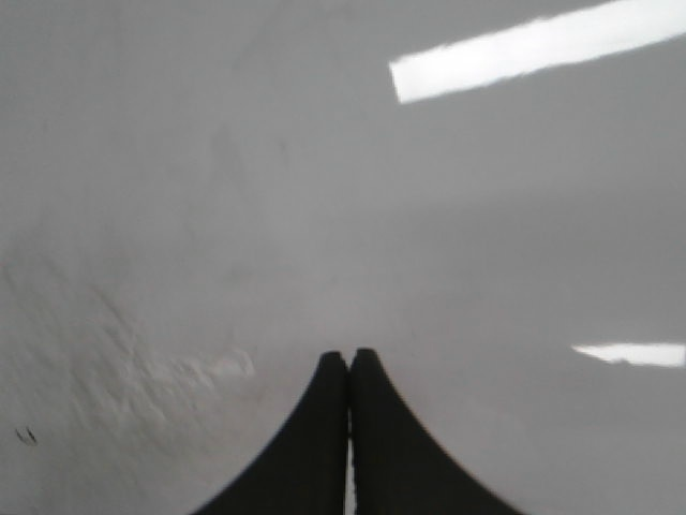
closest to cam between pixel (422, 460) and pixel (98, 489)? pixel (422, 460)
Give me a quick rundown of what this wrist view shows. Mostly a plain, blurry grey surface with two bright white patches toward the right. There are pale scuffs and a small dark curved mark toward the lower left. The dark tips of the gripper poke in from the bottom, and nothing is clearly being held.
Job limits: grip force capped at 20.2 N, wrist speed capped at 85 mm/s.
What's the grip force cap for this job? The grip force is capped at 20.2 N.
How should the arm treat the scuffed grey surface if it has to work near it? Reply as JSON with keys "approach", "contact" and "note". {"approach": "slow", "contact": "light, no dragging", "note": "glare and blur make the surface hard to judge, so check contact with force feedback"}
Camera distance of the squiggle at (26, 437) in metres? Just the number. 0.316
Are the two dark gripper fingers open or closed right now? Closed, or very nearly so
